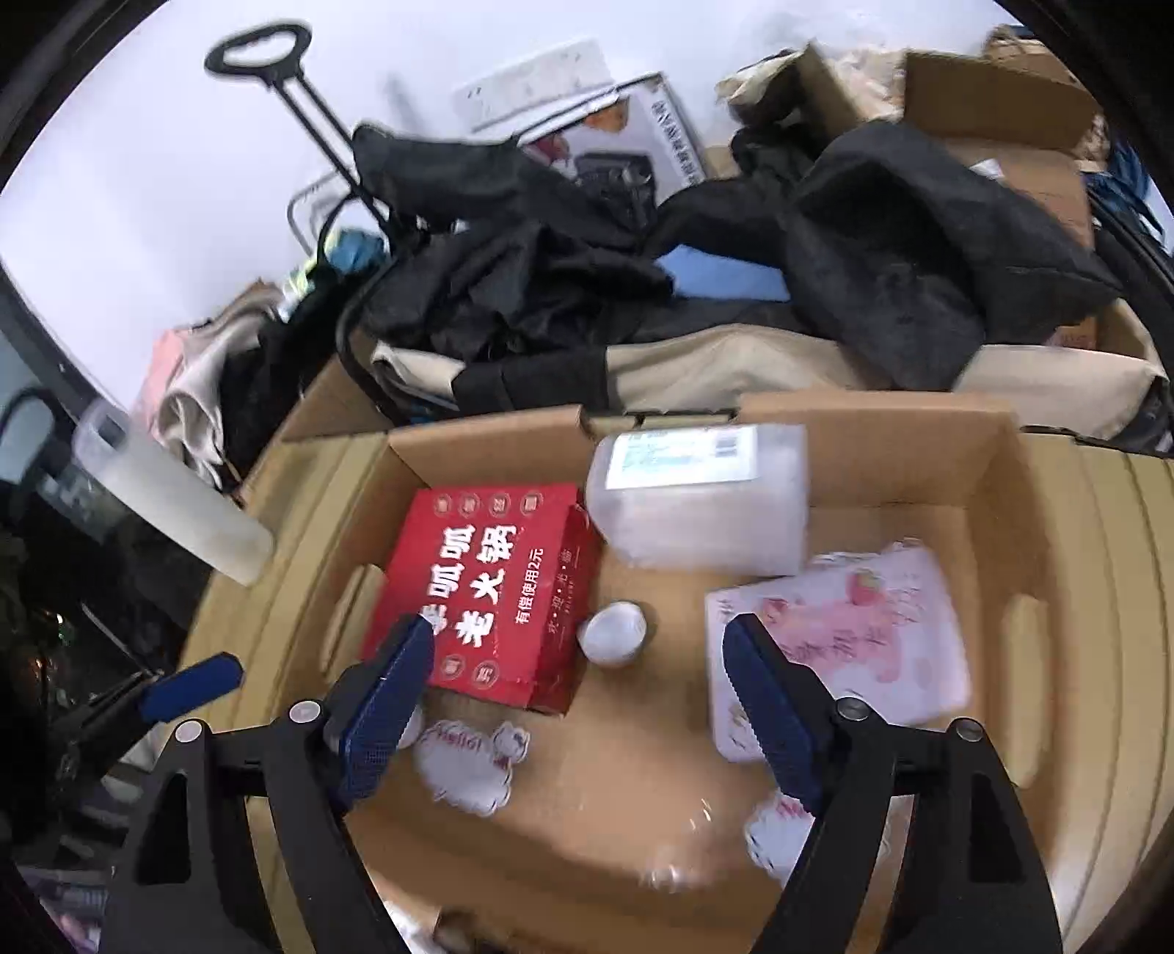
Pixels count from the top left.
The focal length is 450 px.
Should a gripper that must stay clear of the pink packet at pixel <852, 632> avoid moving left from the small white cap at pixel <615, 633>, as seen by the camera?
A: yes
B: no
B
If the small white cap at pixel <615, 633> tows the pink packet at pixel <852, 632> behind it, which way is the pair heading in the image, left or right?
A: right
B: left
B
